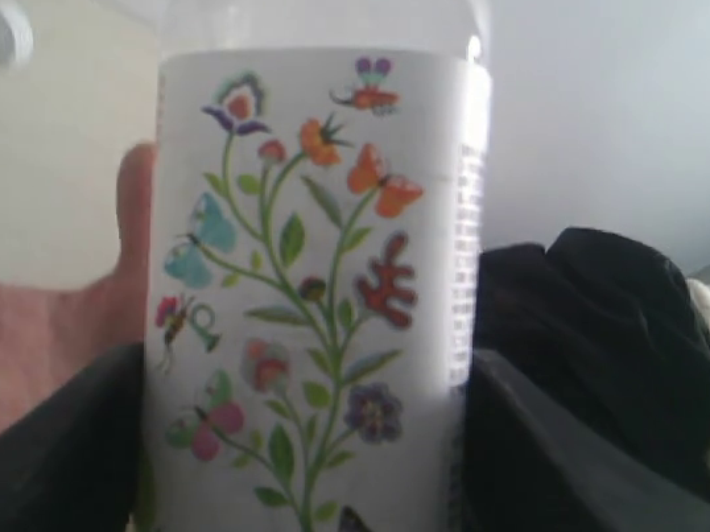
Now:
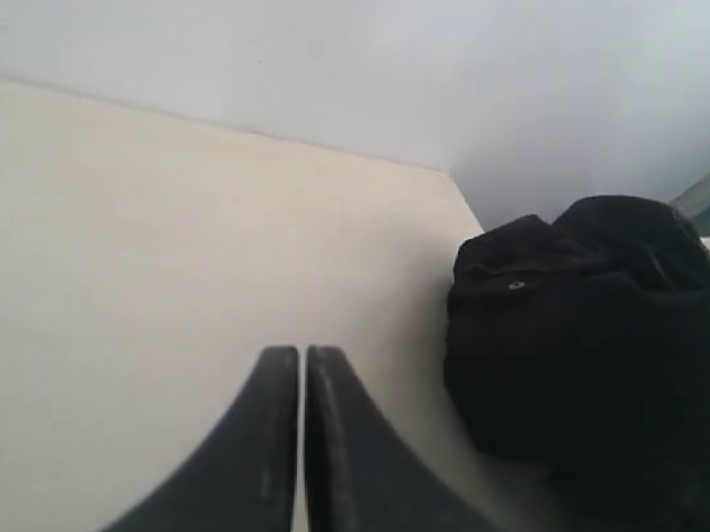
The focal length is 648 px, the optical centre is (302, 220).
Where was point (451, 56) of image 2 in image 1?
[502, 72]
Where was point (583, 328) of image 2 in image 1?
[604, 317]
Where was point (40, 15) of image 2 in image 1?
out of view
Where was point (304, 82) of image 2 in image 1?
hidden
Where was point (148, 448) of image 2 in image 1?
hidden
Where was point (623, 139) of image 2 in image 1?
[634, 212]
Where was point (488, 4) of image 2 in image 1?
[550, 28]
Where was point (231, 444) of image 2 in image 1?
on the gripper
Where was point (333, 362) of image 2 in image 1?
on the gripper
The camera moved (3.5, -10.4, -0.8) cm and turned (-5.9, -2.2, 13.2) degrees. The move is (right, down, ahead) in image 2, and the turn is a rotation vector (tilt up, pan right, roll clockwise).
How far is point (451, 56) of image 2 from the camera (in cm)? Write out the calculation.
Match in image 1: (502, 72)
Lens distortion: small
With the camera's turn undone = (502, 72) rotated by (5.9, 2.2, -13.2) degrees = (488, -49)
Disparity in y = -49 − 56 = -105 px
Pixels from centre = -49 − 220 = -269 px
Depth = (focal length × move down − pixels from centre × move ahead) ÷ disparity = (648 × (-10.4) − (-269) × (-0.8)) ÷ (-105) = (-6739.2 − 215.2) ÷ (-105) = -6954.4 ÷ (-105) = 66.2 cm
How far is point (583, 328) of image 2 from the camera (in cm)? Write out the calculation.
Match in image 1: (604, 317)
Lens distortion: small
With the camera's turn undone = (604, 317) rotated by (5.9, 2.2, -13.2) degrees = (640, 176)
Disparity in y = 176 − 328 = -152 px
Pixels from centre = 176 − 220 = -44 px
Depth = (focal length × move down − pixels from centre × move ahead) ÷ disparity = (648 × (-10.4) − (-44) × (-0.8)) ÷ (-152) = (-6739.2 − 35.2) ÷ (-152) = -6774.4 ÷ (-152) = 44.6 cm
